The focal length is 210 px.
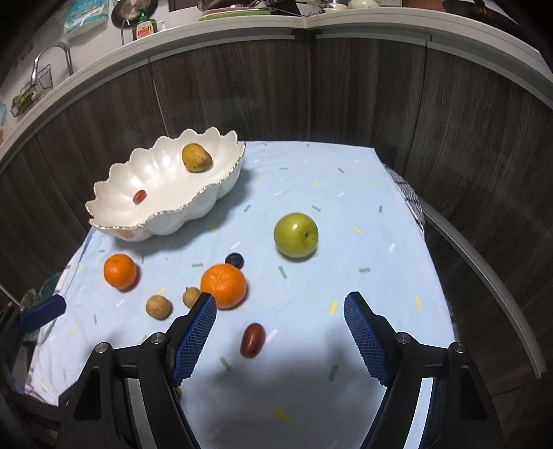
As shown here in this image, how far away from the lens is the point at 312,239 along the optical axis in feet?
0.719

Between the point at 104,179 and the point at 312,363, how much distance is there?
2.194 feet

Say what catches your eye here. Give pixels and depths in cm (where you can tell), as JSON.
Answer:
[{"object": "blueberry", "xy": [235, 259]}, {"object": "red grape tomato", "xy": [252, 340], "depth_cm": 16.5}, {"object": "green apple", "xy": [295, 235], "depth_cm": 21.3}, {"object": "white scalloped bowl", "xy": [211, 199], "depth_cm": 24.6}]

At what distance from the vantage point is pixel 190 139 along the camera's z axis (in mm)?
377

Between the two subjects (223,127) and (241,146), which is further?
(223,127)

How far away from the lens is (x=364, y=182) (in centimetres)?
32.3

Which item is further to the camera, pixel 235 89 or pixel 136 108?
pixel 235 89

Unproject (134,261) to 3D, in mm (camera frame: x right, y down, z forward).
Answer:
(-200, 34, 245)

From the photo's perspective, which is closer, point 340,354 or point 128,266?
point 340,354

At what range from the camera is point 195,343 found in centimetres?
8.2

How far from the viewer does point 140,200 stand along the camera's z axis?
319mm

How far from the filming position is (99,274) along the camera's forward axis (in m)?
0.228

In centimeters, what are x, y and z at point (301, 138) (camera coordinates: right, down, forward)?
(7.4, -33.7, 66.4)

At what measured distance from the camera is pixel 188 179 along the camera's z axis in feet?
1.176

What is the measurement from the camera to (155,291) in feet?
0.710

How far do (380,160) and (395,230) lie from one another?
26.5 cm

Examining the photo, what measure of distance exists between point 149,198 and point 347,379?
393 millimetres

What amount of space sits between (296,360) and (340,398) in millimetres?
54
